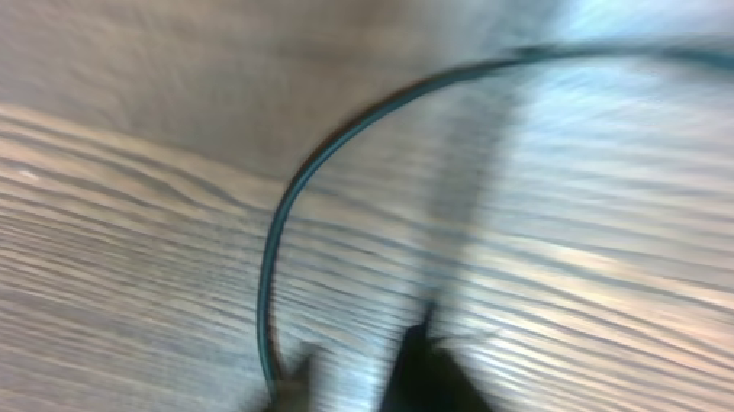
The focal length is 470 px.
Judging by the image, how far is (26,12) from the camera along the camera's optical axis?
0.150 m

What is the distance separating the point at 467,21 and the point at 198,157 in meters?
0.097

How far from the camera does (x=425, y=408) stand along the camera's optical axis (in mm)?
183

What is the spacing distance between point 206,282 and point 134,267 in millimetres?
27

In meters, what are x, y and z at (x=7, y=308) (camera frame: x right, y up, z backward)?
(-0.138, -0.039, -0.186)

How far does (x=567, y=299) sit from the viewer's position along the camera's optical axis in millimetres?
164

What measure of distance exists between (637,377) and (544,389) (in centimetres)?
3.4

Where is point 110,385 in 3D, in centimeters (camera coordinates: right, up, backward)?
(-10.3, -7.2, -19.3)

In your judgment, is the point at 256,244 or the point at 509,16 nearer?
the point at 509,16

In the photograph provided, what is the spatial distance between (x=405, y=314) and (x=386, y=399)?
0.127ft

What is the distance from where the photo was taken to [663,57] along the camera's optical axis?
136mm

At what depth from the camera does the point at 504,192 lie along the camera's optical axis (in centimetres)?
15.4

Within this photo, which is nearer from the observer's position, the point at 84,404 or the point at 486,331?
the point at 486,331

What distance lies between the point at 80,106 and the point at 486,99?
13.3cm

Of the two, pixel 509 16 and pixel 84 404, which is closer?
pixel 509 16

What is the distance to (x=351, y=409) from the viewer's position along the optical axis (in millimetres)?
187

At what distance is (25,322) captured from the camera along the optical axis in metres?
0.187

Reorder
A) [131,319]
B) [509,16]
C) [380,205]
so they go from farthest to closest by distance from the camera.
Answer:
[131,319], [380,205], [509,16]

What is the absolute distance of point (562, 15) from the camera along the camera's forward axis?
0.445ft

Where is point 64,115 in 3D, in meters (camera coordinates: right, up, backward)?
(-0.101, 0.030, -0.160)

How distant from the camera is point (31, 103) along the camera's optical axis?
6.28 inches

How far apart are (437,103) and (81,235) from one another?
0.134 m

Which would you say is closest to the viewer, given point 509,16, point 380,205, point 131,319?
point 509,16
